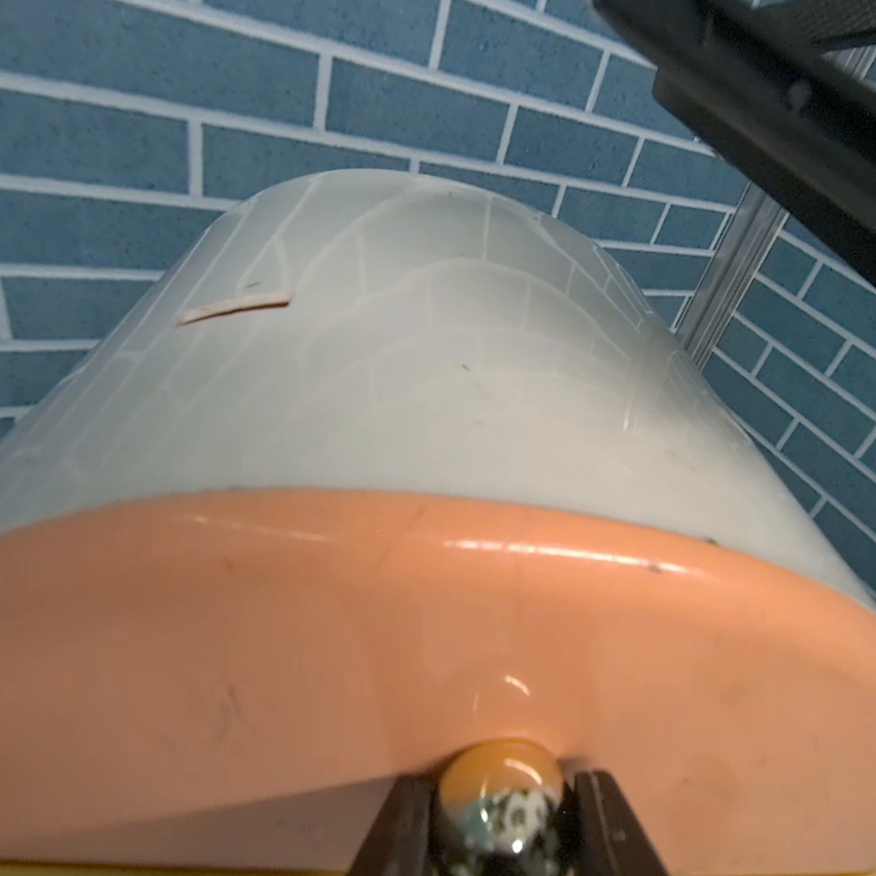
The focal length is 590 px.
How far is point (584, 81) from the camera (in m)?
0.407
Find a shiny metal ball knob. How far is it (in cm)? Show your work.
Location: (502, 846)
Opposite edges: (434, 834), (565, 826)
Size in pixels = √((565 − 434)² + (834 − 826)²) = 131 px
Physical size ≈ 1.9 cm
Depth = focal length × physical size ÷ size in pixels = 590 × 1.9 ÷ 131 = 8.6 cm
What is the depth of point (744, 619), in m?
0.085
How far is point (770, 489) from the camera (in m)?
0.115
